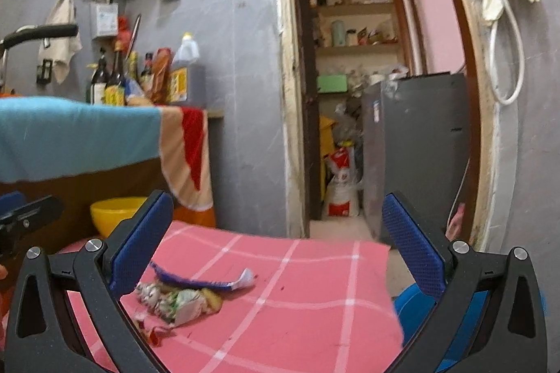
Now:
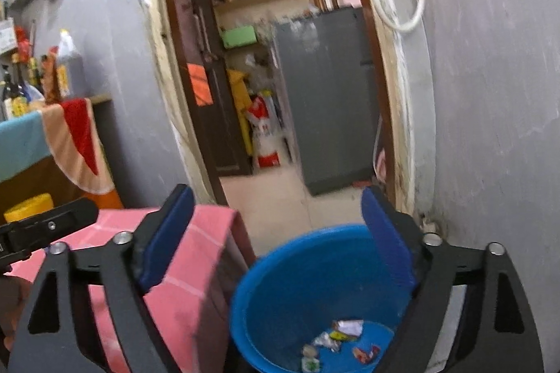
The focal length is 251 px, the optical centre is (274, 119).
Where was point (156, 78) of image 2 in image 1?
[280, 108]
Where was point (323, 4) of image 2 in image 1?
[412, 66]
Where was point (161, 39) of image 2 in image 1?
[291, 71]
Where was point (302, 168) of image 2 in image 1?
[381, 222]
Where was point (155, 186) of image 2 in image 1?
[247, 214]
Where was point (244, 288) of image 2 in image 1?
hidden
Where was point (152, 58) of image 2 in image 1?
[279, 87]
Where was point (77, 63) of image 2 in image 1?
[200, 72]
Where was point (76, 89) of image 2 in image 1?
[194, 98]
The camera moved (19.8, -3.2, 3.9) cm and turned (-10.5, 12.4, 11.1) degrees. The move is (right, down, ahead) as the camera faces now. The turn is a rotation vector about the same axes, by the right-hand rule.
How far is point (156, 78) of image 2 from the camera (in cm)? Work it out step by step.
In image 1: (280, 108)
Lens distortion: too large to triangulate
Depth by eye ≈ 71.5 cm
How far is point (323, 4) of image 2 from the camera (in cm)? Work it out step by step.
In image 1: (412, 66)
Lens distortion: too large to triangulate
Depth by eye ≈ 175.6 cm
